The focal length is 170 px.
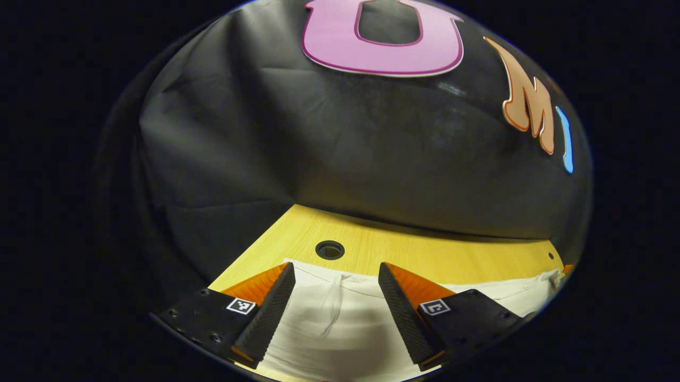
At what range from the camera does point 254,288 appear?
0.272 ft

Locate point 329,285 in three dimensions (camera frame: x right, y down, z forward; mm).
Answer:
(-14, 149, 212)

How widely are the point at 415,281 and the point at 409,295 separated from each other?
0.060 feet

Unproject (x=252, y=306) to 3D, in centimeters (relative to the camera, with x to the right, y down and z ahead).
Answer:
(-4.4, 6.5, 6.0)

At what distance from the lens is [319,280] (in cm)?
21.9

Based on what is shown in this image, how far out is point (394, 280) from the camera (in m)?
0.10

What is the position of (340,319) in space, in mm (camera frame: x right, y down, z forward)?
(2, 177, 159)

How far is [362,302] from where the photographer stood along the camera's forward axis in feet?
0.61

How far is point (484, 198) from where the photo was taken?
255mm

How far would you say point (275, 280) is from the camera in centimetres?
9.7

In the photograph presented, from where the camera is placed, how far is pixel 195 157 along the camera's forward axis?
0.27 meters

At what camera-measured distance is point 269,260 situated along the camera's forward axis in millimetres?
245

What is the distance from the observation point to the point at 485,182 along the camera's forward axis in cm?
23.6
